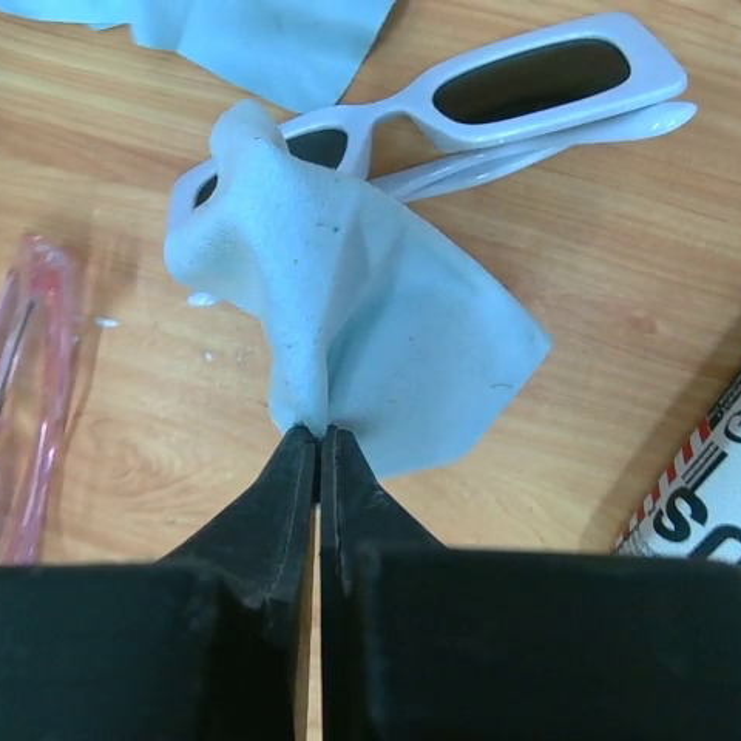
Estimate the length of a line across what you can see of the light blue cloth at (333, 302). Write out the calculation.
True span ≈ 4.7 cm
Opposite edges: (270, 387), (405, 207)
Apparent span = sqrt((405 - 270)^2 + (387 - 207)^2) = 225 px
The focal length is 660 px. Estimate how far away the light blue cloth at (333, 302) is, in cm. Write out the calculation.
Distance from the camera = focal length * true span / apparent span = 660 * 4.7 / 225 = 13.8 cm
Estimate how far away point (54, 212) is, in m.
0.23
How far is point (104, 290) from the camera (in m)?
0.23
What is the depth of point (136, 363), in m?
0.23
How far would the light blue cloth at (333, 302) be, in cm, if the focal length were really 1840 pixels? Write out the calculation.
Distance from the camera = focal length * true span / apparent span = 1840 * 4.7 / 225 = 38.4 cm
